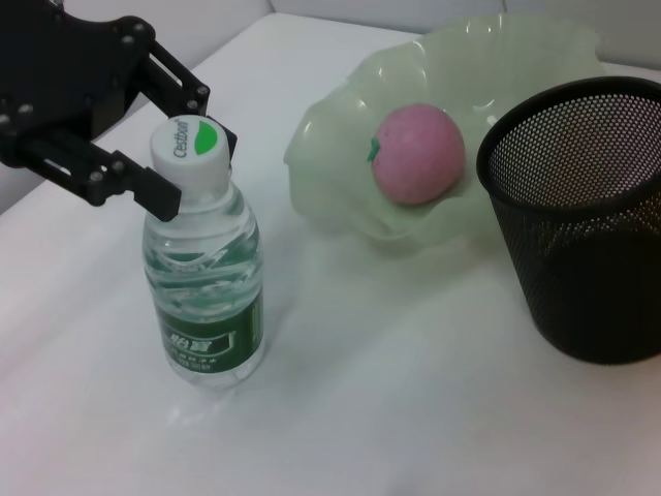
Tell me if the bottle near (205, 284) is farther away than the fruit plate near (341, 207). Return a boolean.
False

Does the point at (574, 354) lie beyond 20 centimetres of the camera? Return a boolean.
True

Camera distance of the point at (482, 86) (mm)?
465 millimetres.

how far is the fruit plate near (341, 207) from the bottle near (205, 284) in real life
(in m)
Somewhere around 0.124 metres.

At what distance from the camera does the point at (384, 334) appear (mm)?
That's 365 millimetres.

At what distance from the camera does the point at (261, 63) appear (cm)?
Roughly 72.2 centimetres.

